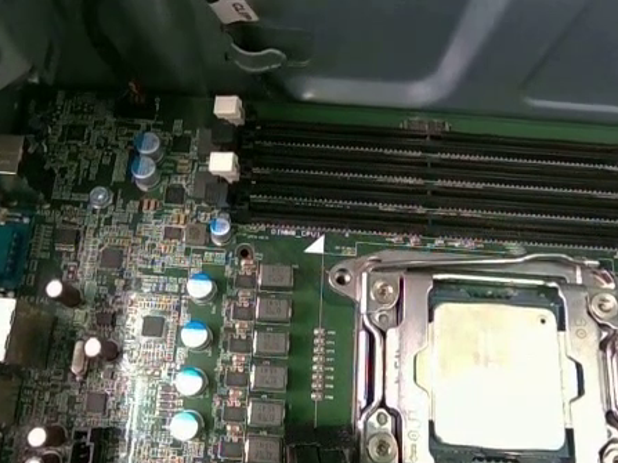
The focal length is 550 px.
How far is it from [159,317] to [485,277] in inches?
4.10

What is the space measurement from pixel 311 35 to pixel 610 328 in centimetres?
13.0

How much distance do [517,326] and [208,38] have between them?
0.130 m

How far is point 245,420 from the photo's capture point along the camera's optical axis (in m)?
0.162

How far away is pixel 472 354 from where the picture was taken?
0.543 feet

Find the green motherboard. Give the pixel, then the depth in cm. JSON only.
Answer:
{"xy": [297, 313], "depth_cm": 17.4}

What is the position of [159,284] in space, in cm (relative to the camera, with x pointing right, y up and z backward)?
(-4.8, -1.7, -17.3)

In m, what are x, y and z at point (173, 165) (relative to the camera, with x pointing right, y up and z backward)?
(-0.047, 0.023, -0.186)

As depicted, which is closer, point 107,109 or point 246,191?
point 246,191

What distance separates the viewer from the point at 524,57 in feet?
0.558

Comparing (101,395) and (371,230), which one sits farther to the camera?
(371,230)

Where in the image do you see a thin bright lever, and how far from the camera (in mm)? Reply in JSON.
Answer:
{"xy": [480, 260], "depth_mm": 179}

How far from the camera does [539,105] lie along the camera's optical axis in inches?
7.67

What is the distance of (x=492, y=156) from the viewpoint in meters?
0.192

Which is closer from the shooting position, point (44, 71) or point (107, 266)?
point (44, 71)

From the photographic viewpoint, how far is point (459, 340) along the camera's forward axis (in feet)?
0.547

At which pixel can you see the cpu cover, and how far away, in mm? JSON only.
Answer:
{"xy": [378, 368], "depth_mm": 165}

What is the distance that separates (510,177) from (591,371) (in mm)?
67

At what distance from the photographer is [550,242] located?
0.184 metres

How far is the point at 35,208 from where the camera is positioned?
17.8 cm
